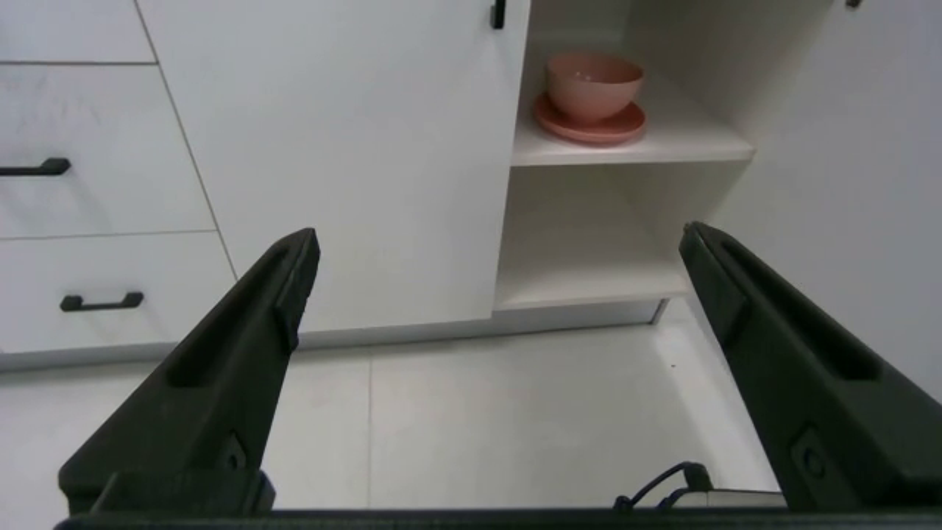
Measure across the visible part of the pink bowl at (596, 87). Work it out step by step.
Real size ≈ 12.6 cm
Opposite edges: (548, 87), (639, 87)
Apparent size = 639 - 548 = 91 px
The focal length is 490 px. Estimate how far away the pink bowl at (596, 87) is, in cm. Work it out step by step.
Depth = focal length × real size / apparent size = 490 × 12.6 / 91 = 67.8 cm
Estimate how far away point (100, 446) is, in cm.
6.8
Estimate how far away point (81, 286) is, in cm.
67.0
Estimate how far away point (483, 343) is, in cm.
89.7
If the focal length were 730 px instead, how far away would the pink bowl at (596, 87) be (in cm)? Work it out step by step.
Depth = focal length × real size / apparent size = 730 × 12.6 / 91 = 101.1 cm
